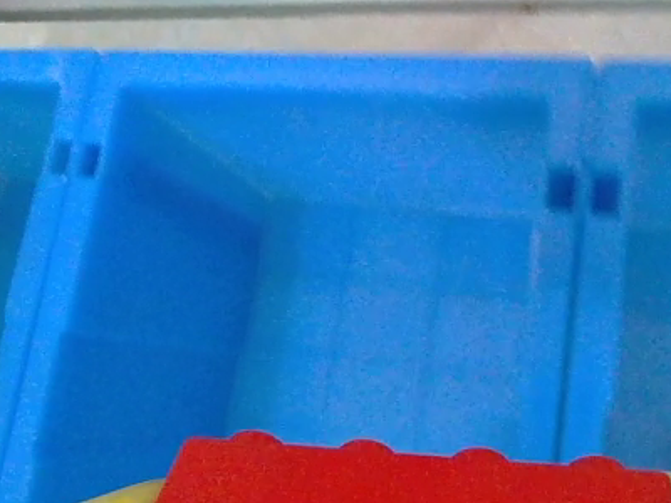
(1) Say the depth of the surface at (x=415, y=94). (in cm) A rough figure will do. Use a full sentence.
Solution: Looking through the camera, the surface at (x=415, y=94) is about 18 centimetres away.
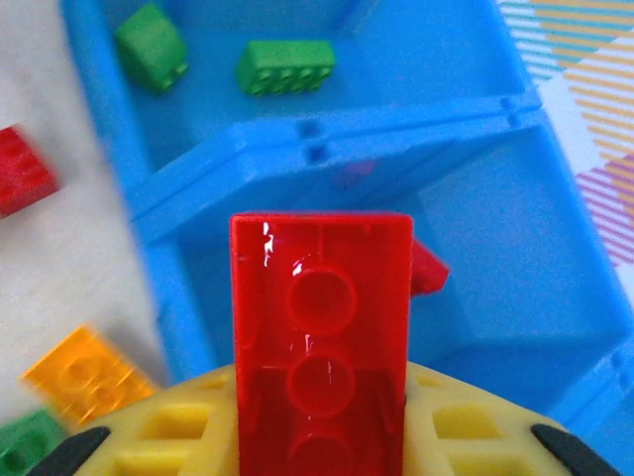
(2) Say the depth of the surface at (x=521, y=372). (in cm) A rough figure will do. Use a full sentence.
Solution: Looking through the camera, the surface at (x=521, y=372) is about 23 centimetres away.
